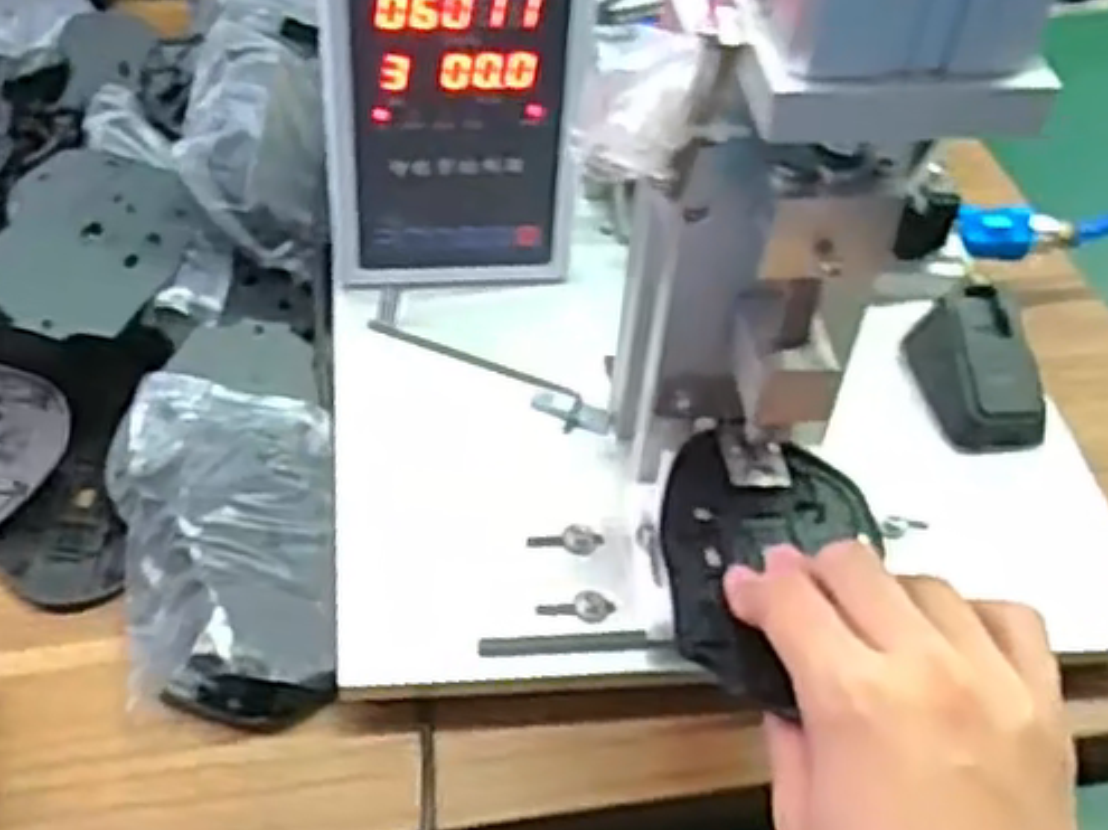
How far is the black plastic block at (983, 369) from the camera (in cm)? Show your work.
Edge pixels: (954, 289), (1014, 451)
Physical span ≈ 7.1 cm
Span in the image = √((1014 − 954)² + (451 − 289)²) = 173 px
Focal length ≈ 1340 px
Distance from the camera = focal length × physical span / span in the image = 1340 × 7.1 / 173 = 55.0 cm
